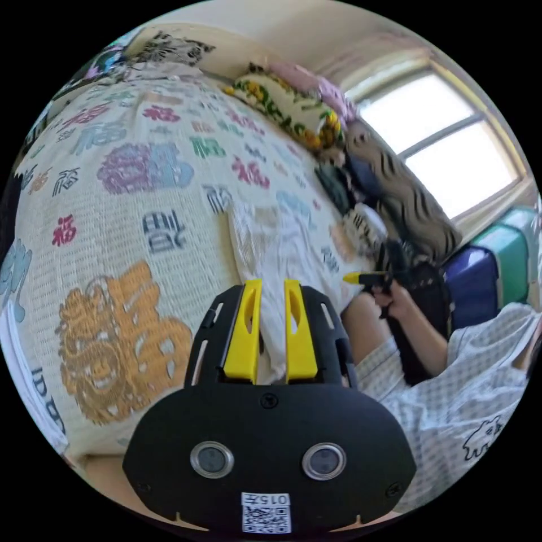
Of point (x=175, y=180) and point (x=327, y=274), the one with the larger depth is point (x=327, y=274).
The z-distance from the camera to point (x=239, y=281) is 0.271 metres.
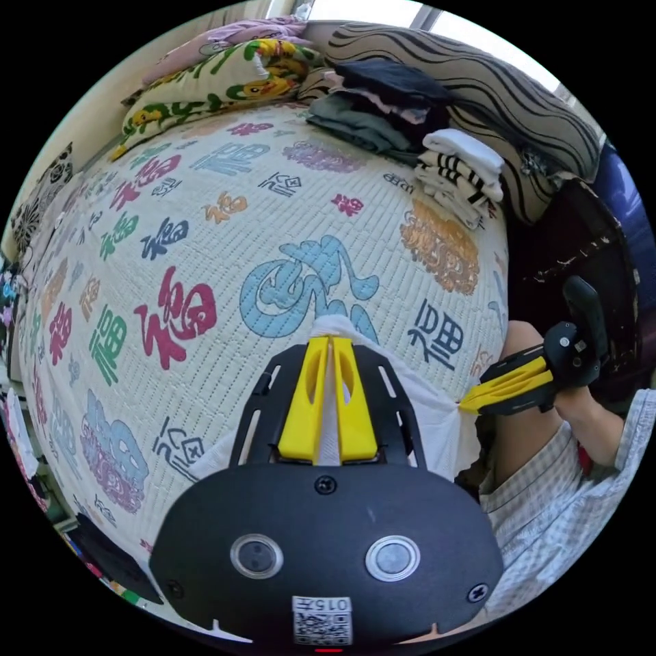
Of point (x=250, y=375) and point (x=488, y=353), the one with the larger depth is point (x=488, y=353).
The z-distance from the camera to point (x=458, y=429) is 0.218 metres.
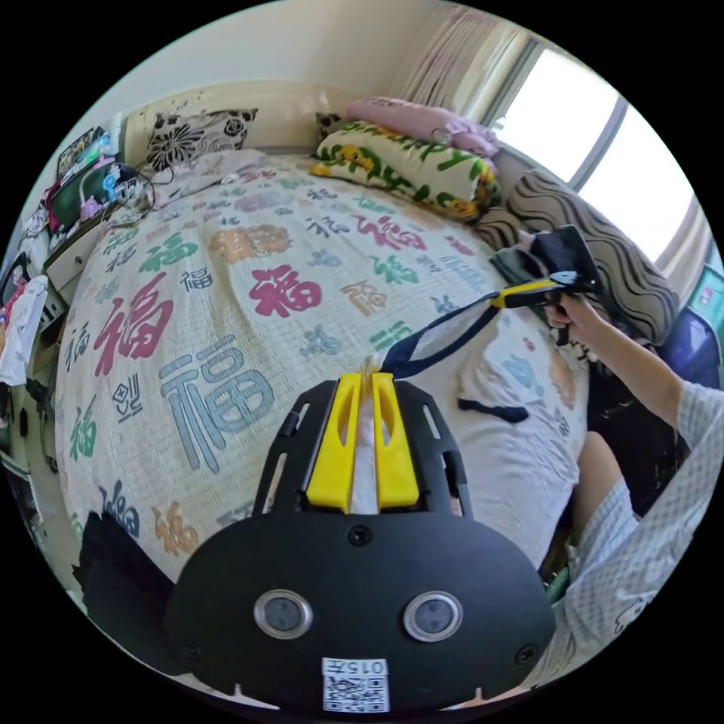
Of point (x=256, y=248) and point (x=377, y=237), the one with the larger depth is point (x=377, y=237).
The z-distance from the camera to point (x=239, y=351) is 0.292 metres.
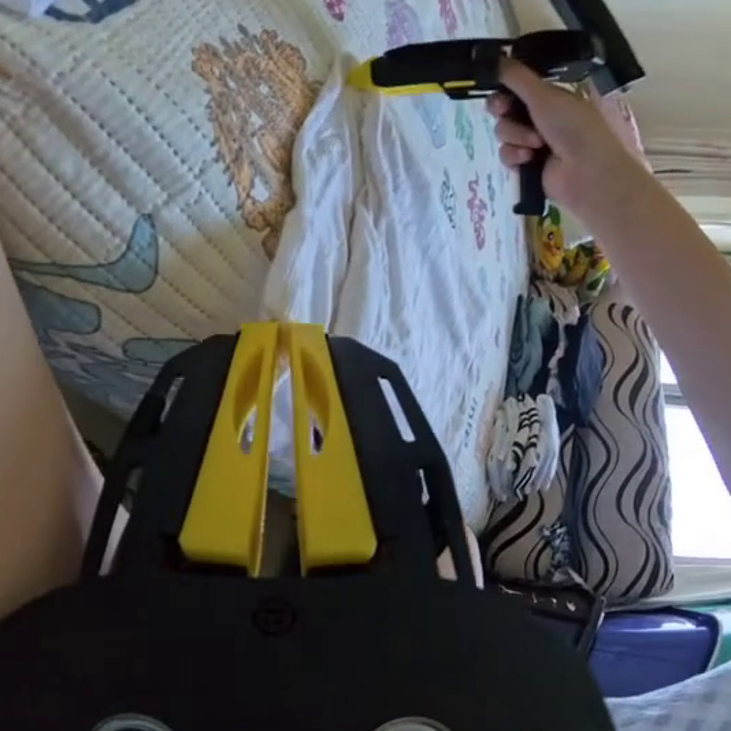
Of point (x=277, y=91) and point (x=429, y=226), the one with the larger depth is point (x=429, y=226).
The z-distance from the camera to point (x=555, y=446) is 0.951 metres.
